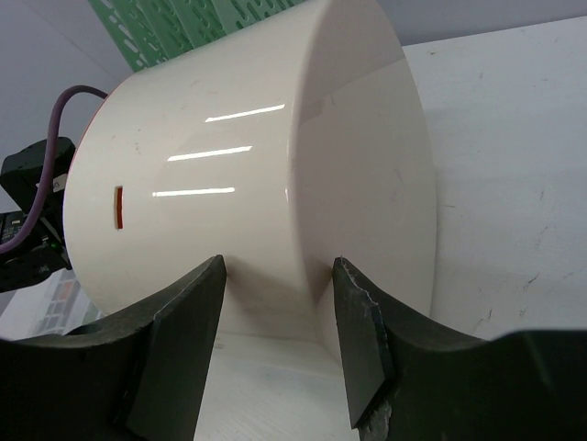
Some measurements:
checking depth order, pixel (419, 53) or pixel (146, 39) nearer the camera?
Answer: pixel (419, 53)
Please report the distance between the lens and pixel (557, 229). In cm, please. Leave out the unit.
Answer: 29
Is pixel (245, 75) in front of pixel (134, 154), as seen from the camera?
Answer: yes
Could you estimate how far pixel (215, 323) is from the camera in cm? Leave out the unit.
Answer: 13
What is the distance between pixel (419, 53) and pixel (557, 229), measured point to point in cm? Leave out the unit.
Answer: 29
Can you measure pixel (134, 154) to pixel (290, 252) in cm? Leave out the unit.
Answer: 10
